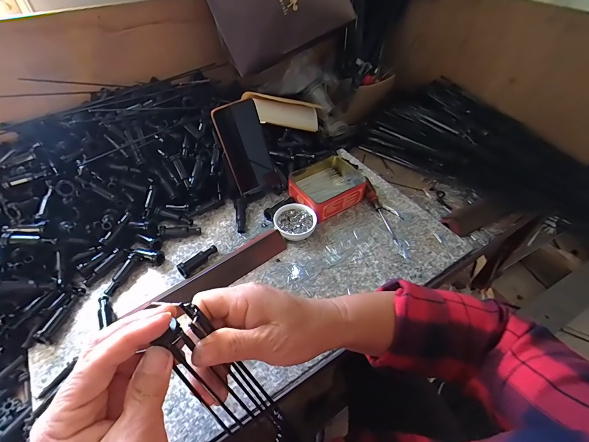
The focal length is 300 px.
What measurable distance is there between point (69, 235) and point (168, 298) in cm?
19.7

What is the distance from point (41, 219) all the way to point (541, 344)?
2.092 ft

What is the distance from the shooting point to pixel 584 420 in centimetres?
21.1

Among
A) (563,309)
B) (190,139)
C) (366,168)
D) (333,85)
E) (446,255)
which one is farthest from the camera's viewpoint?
(563,309)

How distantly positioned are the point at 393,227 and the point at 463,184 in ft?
0.784

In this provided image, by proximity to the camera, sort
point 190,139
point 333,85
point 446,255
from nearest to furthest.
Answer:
1. point 446,255
2. point 190,139
3. point 333,85

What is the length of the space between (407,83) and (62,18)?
72.8 centimetres

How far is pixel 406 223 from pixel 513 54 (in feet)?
1.253

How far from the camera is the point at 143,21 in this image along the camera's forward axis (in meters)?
0.561

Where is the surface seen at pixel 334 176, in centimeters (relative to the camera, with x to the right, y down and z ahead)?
(8.5, -9.5, 64.3)

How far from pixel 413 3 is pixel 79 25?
0.730 metres

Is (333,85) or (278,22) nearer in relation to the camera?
(278,22)

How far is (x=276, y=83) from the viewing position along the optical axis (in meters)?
0.693

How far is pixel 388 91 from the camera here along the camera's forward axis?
0.789 meters

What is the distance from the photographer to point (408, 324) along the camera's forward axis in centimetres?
27.5

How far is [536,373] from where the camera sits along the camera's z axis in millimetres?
250

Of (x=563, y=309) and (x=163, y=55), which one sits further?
(x=563, y=309)

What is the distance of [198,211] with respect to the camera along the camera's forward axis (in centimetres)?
53.8

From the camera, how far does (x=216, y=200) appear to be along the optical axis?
0.562m

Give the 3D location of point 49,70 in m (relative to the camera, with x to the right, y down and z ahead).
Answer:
(-0.427, -0.263, 0.527)

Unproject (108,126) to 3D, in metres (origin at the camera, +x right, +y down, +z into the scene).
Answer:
(-0.338, -0.172, 0.548)

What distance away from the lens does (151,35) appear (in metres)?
0.580

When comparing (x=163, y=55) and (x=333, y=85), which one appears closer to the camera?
(x=163, y=55)
